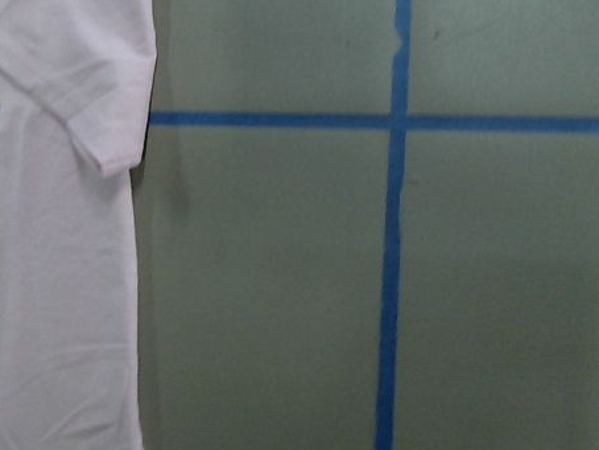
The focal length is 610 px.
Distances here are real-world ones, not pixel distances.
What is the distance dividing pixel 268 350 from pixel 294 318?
2.4 centimetres

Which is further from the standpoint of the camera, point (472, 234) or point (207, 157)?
point (207, 157)

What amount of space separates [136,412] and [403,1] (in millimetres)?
301

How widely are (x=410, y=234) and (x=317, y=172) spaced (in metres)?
0.068

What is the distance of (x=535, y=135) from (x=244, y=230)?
0.180 metres

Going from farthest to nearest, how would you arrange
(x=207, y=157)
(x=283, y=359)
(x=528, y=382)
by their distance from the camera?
(x=207, y=157), (x=283, y=359), (x=528, y=382)

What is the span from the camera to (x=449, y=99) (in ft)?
1.203

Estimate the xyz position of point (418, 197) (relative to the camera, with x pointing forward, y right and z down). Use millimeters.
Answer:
(362, 70, -16)

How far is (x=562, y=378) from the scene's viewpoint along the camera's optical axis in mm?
336

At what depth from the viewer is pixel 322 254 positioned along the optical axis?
14.43 inches

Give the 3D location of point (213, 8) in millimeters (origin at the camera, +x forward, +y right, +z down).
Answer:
(402, -58, -146)

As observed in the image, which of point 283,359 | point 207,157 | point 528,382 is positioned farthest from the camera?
point 207,157

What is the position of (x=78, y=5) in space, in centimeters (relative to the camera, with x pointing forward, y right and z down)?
(41.8, -15.6, -15.4)

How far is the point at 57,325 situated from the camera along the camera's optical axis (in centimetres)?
38.8

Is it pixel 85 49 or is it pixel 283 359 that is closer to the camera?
pixel 283 359

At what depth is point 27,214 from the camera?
40.3 cm

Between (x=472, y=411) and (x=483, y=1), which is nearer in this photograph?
(x=472, y=411)

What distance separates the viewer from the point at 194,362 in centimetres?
37.0

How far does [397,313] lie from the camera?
355mm

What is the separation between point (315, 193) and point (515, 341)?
0.140m

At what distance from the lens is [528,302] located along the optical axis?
344 mm

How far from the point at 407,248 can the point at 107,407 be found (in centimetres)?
20.4

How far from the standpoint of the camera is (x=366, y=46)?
38.0 centimetres
